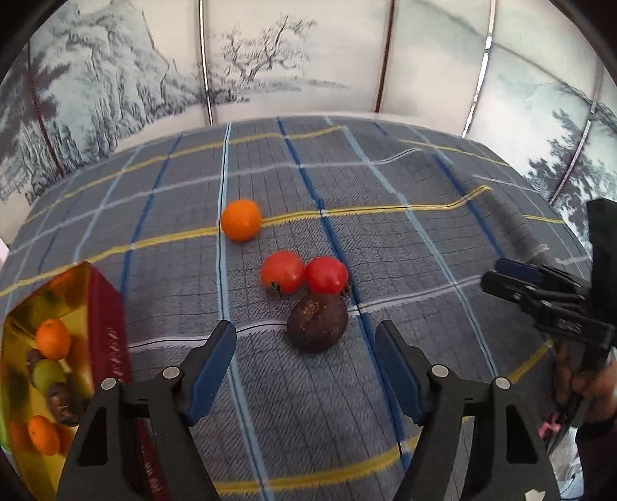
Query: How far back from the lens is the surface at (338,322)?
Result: About 14.2 centimeters from the camera.
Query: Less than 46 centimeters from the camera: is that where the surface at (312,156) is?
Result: Yes
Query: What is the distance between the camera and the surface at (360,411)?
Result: About 12.7 centimeters.
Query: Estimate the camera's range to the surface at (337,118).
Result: 44.8 centimeters.
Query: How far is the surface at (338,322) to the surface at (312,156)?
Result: Straight line: 26.1 centimeters.
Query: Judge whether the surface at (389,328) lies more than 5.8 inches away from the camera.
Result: No
